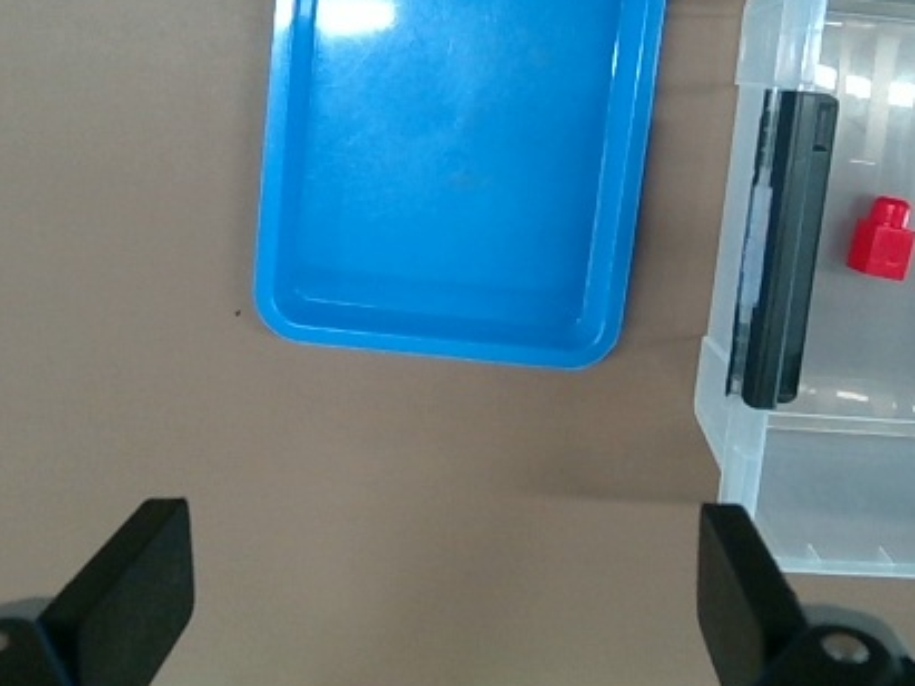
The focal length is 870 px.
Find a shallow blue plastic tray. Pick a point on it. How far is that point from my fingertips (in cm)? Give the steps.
Where the fingertips would meet: pixel (444, 554), depth ≈ 16.4 cm
Shallow blue plastic tray: pixel (464, 56), depth ≈ 61.7 cm
Forward = object depth − fingertip depth = 61.7 − 16.4 = 45.3 cm
Right of the fingertips ≈ -1.5 cm
Down from the fingertips ≈ -18.4 cm
Total distance = √(forward² + right² + down²) = √(45.3² + (-1.5)² + (-18.4)²) = 48.9 cm
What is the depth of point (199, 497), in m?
0.661
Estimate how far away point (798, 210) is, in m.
0.472
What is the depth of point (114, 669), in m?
0.122
